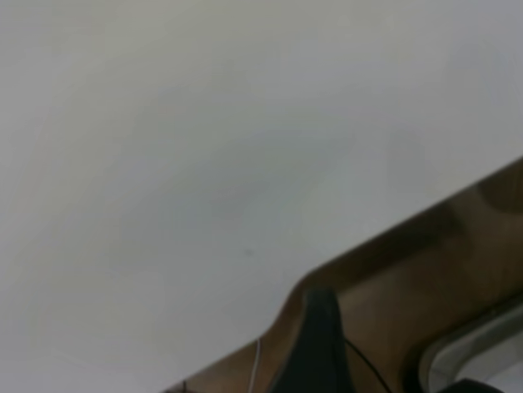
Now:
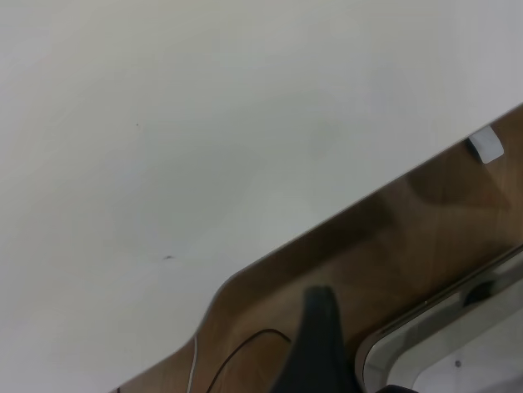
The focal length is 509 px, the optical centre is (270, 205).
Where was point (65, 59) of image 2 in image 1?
[158, 76]
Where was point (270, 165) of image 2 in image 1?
[346, 171]
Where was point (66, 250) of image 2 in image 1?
[160, 250]
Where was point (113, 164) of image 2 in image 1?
[201, 172]
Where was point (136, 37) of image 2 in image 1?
[221, 54]
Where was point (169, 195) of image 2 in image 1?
[252, 200]
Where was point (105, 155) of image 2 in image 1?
[194, 163]
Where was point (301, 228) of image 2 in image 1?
[378, 231]
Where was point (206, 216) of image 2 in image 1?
[287, 220]
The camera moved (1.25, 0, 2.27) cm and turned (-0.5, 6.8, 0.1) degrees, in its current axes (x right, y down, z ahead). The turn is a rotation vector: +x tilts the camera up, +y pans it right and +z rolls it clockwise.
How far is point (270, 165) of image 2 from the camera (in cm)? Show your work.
Match in image 1: (346, 171)
Lens distortion: small
Corrected for the turn = (346, 171) rotated by (0.5, -6.8, -0.1) degrees = (285, 167)
Parallax in x = 285 - 270 = 15 px
Pixels from centre = 285 - 270 = 15 px
Depth = (focal length × move right - pixels from centre × move ahead) / parallax = (509 × 1.25 - 15 × 2.27) / 15 = (636.25 - 34.05) / 15 = 602.2 / 15 = 40.1 cm
